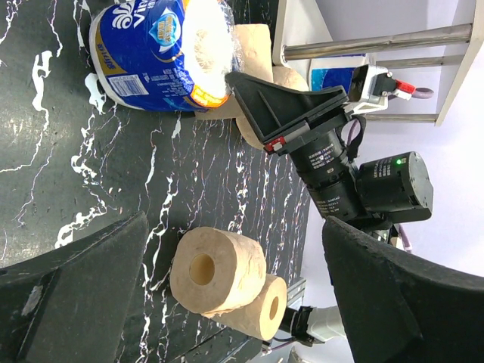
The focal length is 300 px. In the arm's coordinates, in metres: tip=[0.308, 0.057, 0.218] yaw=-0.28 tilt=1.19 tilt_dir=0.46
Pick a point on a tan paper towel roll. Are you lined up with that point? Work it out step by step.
Tan paper towel roll: at (217, 275)
Going straight down, the gripper lands at: (21, 182)
Gap right in the picture ≈ 0.178 m
Gap up in the picture ≈ -0.148 m
Picture right, in the arm's axes = (cos(yaw), sin(yaw)) = (cos(-0.28), sin(-0.28)) = (0.961, -0.276)
Picture up, in the arm's axes = (-sin(yaw), cos(yaw)) = (0.276, 0.961)
Move = gap right × picture right + gap up × picture up = 0.178 × (0.961, -0.276) + (-0.148) × (0.276, 0.961) = (0.130, -0.191) m
Goal = tip + move = (0.308, 0.057) + (0.130, -0.191) = (0.438, -0.134) m
Length of the move = √(0.130² + (-0.191)²) = 0.231 m
Lined up (within 0.02 m)? 0.231 ≥ 0.02, so no
